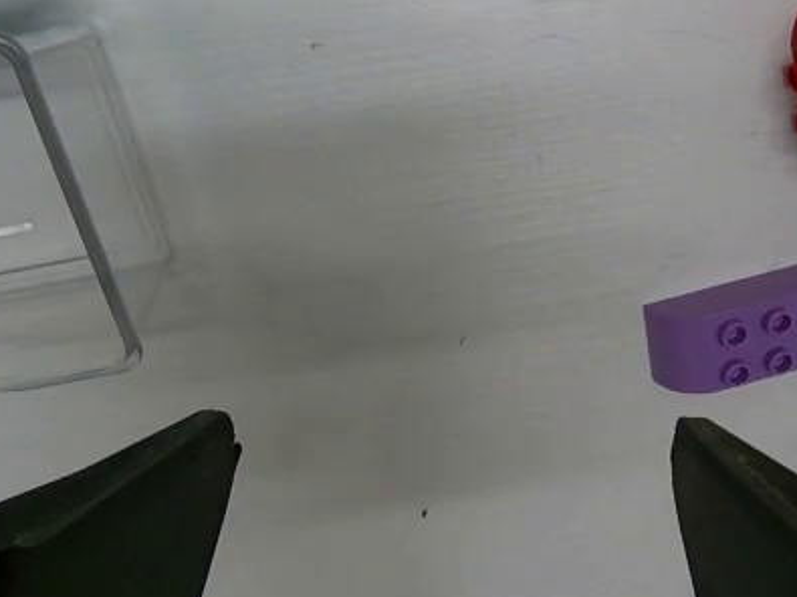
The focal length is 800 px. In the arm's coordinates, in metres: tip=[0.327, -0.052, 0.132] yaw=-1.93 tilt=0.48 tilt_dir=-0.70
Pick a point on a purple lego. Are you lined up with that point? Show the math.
Purple lego: pixel (735, 327)
Spot straight below the gripper: (398, 241)
Gap right in the image ~ 0.110 m
Gap up in the image ~ -0.029 m
Image right, in the arm's axes = (cos(yaw), sin(yaw)) = (cos(-1.93), sin(-1.93)) = (-0.352, -0.936)
Image up, in the arm's axes = (-sin(yaw), cos(yaw)) = (0.936, -0.352)
Move = gap right * image right + gap up * image up = 0.110 * (-0.352, -0.936) + (-0.029) * (0.936, -0.352) = (-0.066, -0.093) m
New position = tip + move = (0.327, -0.052) + (-0.066, -0.093) = (0.261, -0.145) m
Distance to move = sqrt((-0.066)**2 + (-0.093)**2) = 0.114 m
Lined up (within 0.02 m)? 0.114 >= 0.02, so no
